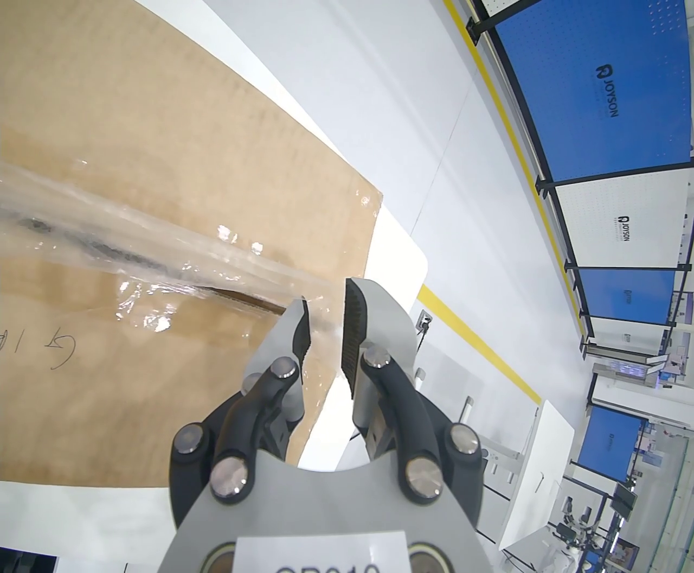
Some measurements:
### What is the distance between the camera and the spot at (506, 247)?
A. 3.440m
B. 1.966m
B

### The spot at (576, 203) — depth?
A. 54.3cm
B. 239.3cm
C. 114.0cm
B

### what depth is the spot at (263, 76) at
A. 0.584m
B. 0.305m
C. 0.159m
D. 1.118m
B

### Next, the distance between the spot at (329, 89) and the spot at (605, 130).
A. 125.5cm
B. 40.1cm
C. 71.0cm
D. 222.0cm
D

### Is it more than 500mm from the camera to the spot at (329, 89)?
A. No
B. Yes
B

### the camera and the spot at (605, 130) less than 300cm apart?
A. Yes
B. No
A

